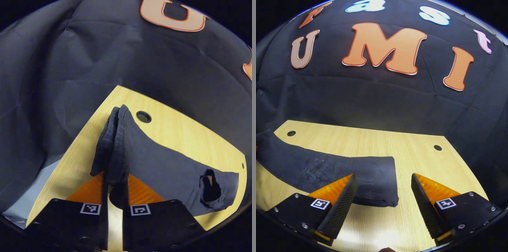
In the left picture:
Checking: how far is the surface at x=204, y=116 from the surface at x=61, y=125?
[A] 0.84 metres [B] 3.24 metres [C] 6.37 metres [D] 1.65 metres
[A]
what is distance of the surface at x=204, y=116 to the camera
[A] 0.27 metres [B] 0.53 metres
[B]
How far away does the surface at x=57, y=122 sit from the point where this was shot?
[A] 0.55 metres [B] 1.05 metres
[A]
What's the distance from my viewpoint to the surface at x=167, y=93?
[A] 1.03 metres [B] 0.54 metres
[B]
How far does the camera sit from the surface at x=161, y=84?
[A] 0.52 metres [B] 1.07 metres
[A]
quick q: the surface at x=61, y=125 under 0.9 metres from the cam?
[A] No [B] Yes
[B]
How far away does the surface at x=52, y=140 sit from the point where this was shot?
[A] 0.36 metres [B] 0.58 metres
[B]
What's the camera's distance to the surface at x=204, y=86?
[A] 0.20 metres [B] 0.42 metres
[B]
